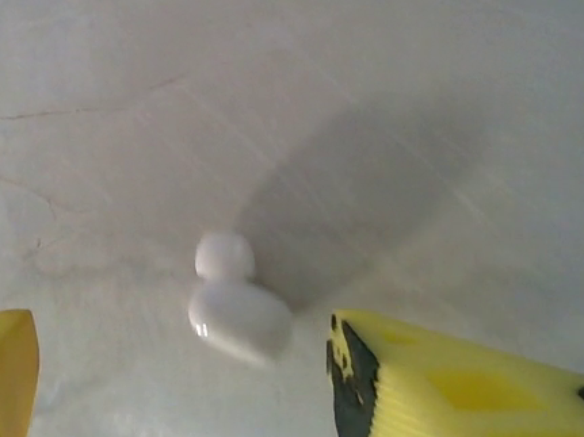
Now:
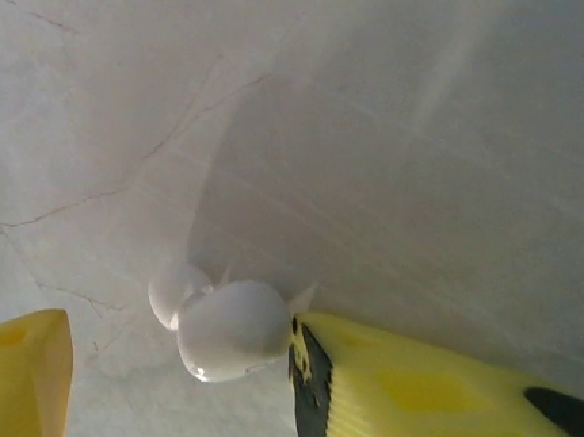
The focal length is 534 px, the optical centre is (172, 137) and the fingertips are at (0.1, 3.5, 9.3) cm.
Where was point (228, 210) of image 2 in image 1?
[214, 149]
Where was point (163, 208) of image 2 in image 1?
[155, 134]
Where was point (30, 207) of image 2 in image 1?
[15, 105]
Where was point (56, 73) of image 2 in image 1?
out of view
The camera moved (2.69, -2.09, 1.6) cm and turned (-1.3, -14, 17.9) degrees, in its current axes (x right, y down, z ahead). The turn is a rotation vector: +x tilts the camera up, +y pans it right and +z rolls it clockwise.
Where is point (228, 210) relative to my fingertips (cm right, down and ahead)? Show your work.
Same point in image 1: (214, 149)
Lens distortion: small
Corrected for the turn = (214, 149) rotated by (1.3, 14, -17.9) degrees = (348, 102)
Shift in x = 348 - 228 = 120 px
Pixels from centre = 348 - 172 = 176 px
Depth = (focal length · move right - pixels from centre · move ahead) / shift = (534 · 2.69 - 176 · 1.6) / 120 = (1436.46 - 281.6) / 120 = 1154.86 / 120 = 9.6 cm
Right of the camera = (x - centre x) · depth / focal length = (228 - 172) · 9.6 / 534 = 1.0 cm
Down from the camera = (y - centre y) · depth / focal length = (210 - 137) · 9.6 / 534 = 1.3 cm
From the fingertips = (right, down, depth) - fingertips = (1.0, 1.3, 9.6) - (0.1, 3.5, 9.3) = (0.9, -2.2, 0.3) cm
Would closing now pinch that exact spot? maybe
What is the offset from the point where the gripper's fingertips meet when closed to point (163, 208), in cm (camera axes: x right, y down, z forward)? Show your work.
Same point in image 1: (155, 134)
Lens distortion: small
Corrected for the turn = (155, 134) rotated by (1.3, 14, -17.9) degrees = (283, 107)
Shift in x = 283 - 163 = 120 px
Pixels from centre = 283 - 172 = 111 px
Depth = (focal length · move right - pixels from centre · move ahead) / shift = (534 · 2.69 - 111 · 1.6) / 120 = (1436.46 - 177.6) / 120 = 1258.86 / 120 = 10.5 cm
Right of the camera = (x - centre x) · depth / focal length = (163 - 172) · 10.5 / 534 = -0.2 cm
Down from the camera = (y - centre y) · depth / focal length = (208 - 137) · 10.5 / 534 = 1.4 cm
From the fingertips = (right, down, depth) - fingertips = (-0.2, 1.4, 10.5) - (0.1, 3.5, 9.3) = (-0.3, -2.1, 1.2) cm
Would closing now pinch that exact spot? no
